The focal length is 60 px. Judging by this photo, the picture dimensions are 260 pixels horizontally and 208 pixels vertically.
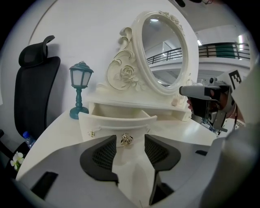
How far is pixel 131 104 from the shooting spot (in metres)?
0.163

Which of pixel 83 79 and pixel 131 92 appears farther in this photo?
pixel 131 92

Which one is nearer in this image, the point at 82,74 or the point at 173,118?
the point at 82,74

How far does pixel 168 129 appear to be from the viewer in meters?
0.235

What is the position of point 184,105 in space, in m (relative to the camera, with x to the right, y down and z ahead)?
(0.556, 0.014, 0.500)

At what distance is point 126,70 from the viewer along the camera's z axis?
0.775ft

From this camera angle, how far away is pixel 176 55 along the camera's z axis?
265.9cm

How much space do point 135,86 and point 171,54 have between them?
4971 mm

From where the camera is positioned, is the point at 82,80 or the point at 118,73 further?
the point at 118,73

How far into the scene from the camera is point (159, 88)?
32.8 centimetres

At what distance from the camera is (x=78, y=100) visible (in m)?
0.179

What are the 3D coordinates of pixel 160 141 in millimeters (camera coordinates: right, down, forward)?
(40, 49, 68)

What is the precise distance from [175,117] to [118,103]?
46.5 centimetres

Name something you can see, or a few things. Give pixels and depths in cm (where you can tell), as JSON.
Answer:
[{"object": "black office chair", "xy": [34, 89]}, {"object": "gold knob", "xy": [127, 140]}, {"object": "teal lantern lamp", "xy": [81, 87], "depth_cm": 16.1}]

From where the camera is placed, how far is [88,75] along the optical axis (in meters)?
0.165

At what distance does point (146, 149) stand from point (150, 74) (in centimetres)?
30.3

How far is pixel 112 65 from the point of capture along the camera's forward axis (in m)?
0.225

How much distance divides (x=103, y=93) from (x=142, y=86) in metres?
0.191
